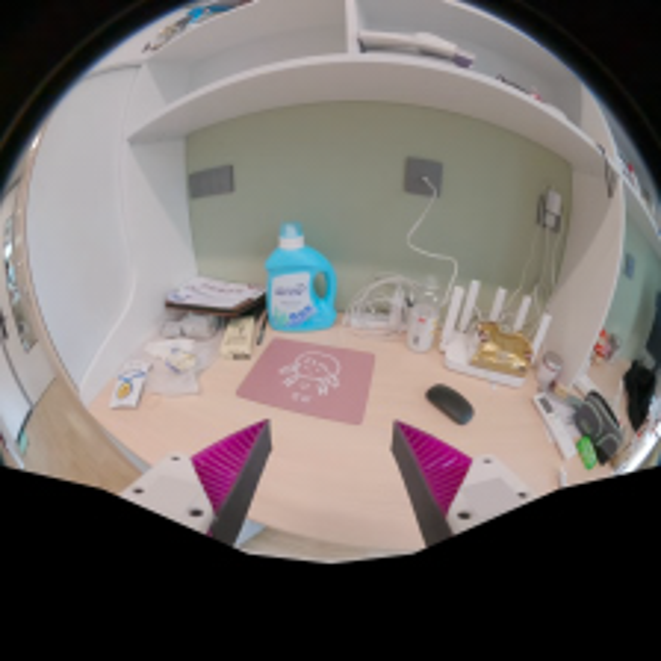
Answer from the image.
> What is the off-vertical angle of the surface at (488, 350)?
37 deg
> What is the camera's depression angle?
34 deg
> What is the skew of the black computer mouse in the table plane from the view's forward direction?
31 deg
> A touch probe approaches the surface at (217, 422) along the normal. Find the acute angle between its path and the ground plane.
90 deg
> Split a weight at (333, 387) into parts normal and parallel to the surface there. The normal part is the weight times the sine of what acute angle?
89 deg
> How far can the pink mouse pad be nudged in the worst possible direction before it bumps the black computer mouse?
11.5 cm
